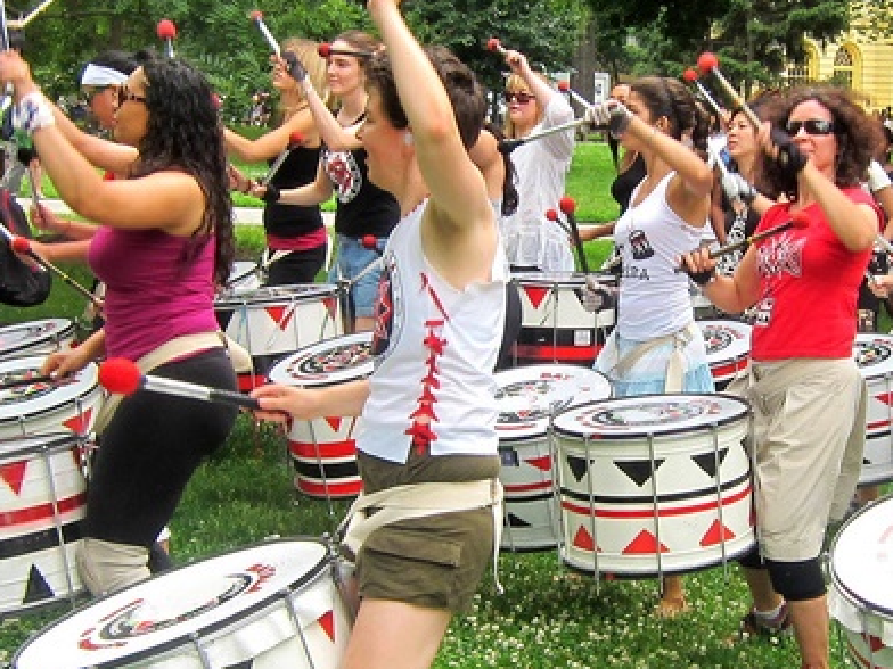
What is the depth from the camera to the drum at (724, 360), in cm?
690.2
